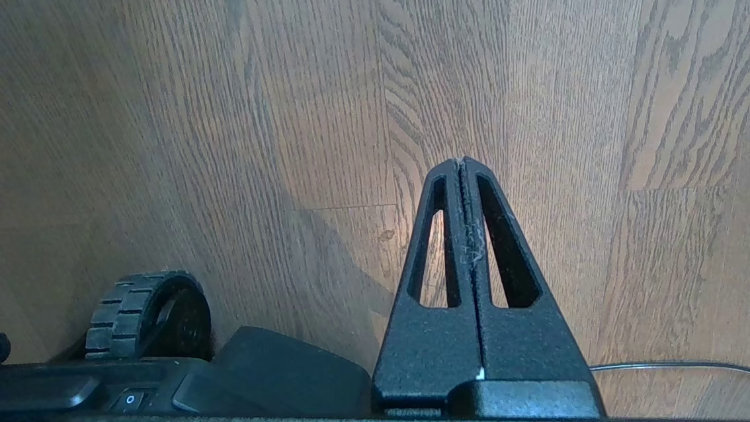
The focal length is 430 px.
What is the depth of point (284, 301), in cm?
54.5
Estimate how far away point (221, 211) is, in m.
0.495
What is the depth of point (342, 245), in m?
0.510
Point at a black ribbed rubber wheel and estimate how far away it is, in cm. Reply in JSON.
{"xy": [124, 318], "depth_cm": 42.5}
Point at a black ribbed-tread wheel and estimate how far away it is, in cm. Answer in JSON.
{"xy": [151, 319], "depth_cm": 43.9}
